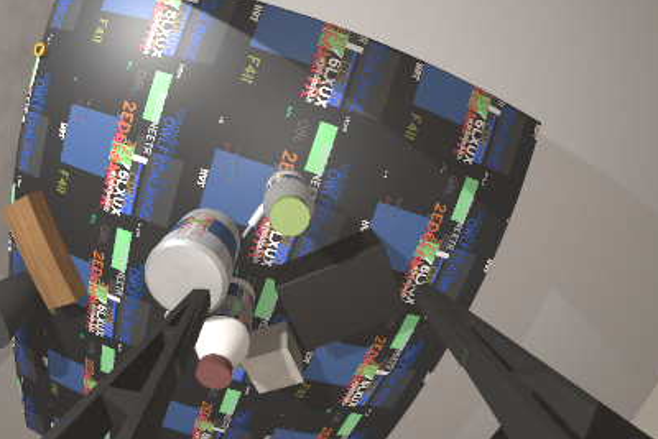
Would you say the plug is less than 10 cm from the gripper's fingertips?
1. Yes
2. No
2
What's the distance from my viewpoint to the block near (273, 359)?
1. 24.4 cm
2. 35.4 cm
2
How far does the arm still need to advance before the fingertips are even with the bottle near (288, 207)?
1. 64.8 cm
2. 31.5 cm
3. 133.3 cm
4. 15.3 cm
4
